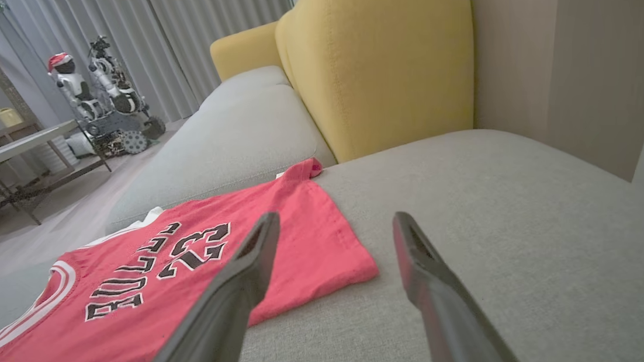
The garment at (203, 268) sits 318 millimeters from the camera.
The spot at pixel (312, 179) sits 472 millimeters from the camera.
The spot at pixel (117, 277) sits 352 millimeters from the camera.
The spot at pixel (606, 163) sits 516 millimeters from the camera.
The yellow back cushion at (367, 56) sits 530 millimeters from the camera.
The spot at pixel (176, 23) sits 3204 millimeters from the camera.
